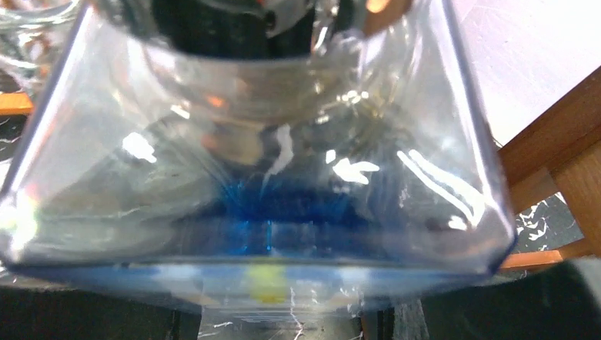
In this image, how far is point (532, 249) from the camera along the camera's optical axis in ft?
1.172

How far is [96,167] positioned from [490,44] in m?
0.466

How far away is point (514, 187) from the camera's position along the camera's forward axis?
0.126m

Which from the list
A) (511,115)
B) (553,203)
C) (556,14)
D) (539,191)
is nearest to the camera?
(539,191)

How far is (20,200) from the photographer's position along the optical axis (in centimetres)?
7.3

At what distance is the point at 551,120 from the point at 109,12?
5.70 inches

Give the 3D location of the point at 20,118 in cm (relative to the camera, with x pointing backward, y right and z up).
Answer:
(-33.7, -28.1, 5.1)

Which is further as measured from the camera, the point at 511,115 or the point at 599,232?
the point at 511,115

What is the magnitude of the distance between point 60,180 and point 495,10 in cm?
46.7

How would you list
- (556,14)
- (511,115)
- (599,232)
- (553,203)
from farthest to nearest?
(511,115), (553,203), (556,14), (599,232)

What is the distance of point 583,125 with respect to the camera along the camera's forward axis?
0.317 feet

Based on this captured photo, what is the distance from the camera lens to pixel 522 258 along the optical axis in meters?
0.304

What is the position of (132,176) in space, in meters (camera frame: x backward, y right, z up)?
(-0.085, -0.043, -0.002)

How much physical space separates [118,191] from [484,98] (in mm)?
479

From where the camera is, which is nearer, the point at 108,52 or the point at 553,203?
the point at 108,52

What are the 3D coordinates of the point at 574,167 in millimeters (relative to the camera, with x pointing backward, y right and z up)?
(-103, 87, 1)

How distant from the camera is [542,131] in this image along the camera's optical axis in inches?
4.32

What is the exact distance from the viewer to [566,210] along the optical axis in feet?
1.292

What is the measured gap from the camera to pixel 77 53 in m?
0.097

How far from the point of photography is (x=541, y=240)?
1.196 ft

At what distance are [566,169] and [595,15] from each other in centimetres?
33.9

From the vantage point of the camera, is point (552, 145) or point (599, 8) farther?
point (599, 8)

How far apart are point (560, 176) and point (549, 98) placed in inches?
14.17
